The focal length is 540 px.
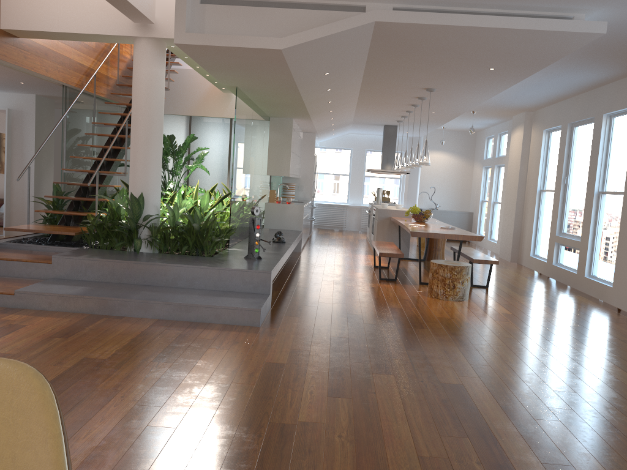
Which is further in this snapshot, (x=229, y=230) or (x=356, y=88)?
(x=356, y=88)

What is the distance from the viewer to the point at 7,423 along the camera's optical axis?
1.30m

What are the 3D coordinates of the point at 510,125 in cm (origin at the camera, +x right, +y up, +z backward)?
(393, 220, -1085)

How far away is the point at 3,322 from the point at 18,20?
10.7ft

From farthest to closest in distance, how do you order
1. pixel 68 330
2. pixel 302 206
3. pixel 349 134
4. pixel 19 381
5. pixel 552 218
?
pixel 349 134, pixel 302 206, pixel 552 218, pixel 68 330, pixel 19 381

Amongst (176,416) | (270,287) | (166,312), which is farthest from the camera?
(270,287)

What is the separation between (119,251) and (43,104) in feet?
16.0

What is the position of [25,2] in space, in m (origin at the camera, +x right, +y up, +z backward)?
(-2.94, 2.37, -5.54)

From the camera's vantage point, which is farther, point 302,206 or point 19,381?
point 302,206

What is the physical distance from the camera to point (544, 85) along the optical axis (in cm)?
730

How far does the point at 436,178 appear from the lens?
13.7 meters

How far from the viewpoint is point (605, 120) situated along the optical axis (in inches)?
275

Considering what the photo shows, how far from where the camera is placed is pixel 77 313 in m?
4.56

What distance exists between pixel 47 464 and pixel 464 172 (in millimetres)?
13280

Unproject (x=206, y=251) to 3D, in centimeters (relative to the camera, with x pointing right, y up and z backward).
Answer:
(-118, -18, -595)

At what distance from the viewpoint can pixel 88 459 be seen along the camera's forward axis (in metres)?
2.29

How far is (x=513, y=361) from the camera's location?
402cm

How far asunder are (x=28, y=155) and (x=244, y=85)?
480 centimetres

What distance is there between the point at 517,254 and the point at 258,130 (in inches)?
206

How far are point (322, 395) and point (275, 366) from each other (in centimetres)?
52

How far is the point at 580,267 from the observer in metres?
7.35

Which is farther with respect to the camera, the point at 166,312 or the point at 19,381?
the point at 166,312

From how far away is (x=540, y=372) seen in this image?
3.81 metres
